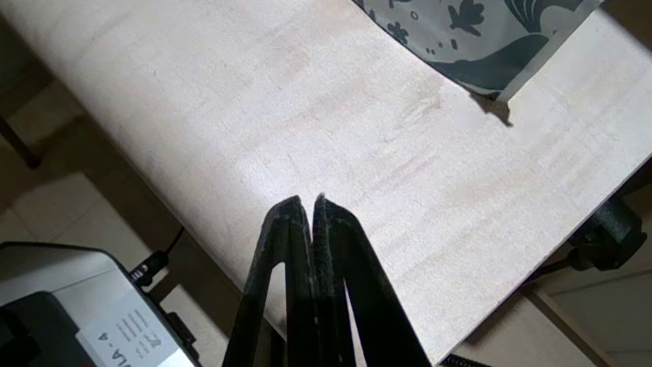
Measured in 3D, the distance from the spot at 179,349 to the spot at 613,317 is 26.6 inches.
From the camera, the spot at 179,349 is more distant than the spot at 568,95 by 17.5 inches.
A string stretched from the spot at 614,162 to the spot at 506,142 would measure 1.9 inches.
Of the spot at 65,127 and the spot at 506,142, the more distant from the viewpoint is the spot at 65,127.
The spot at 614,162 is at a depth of 10.5 inches.
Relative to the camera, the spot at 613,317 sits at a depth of 36.3 inches.
